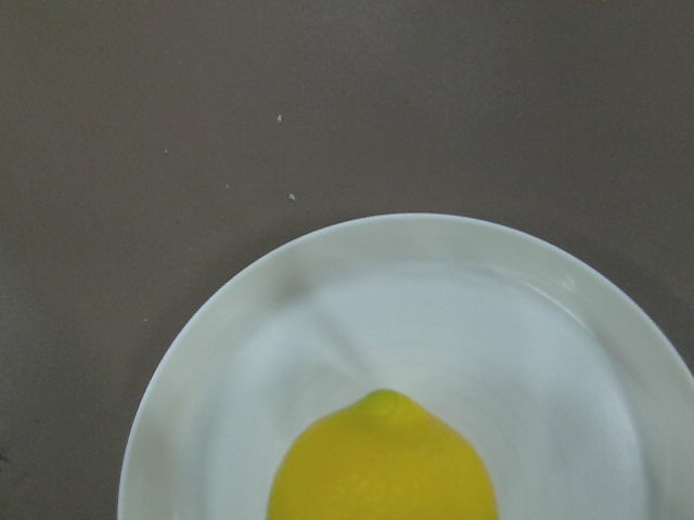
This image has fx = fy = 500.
> distance from point x=342, y=132 to the lemon @ x=380, y=465?
4.5 inches.
> Find the plate and give the pixel.
x=542, y=325
> How far is point x=315, y=367 from point x=513, y=264?
2.9 inches.
> Point x=453, y=317 is how far from point x=602, y=206?
2.6 inches.
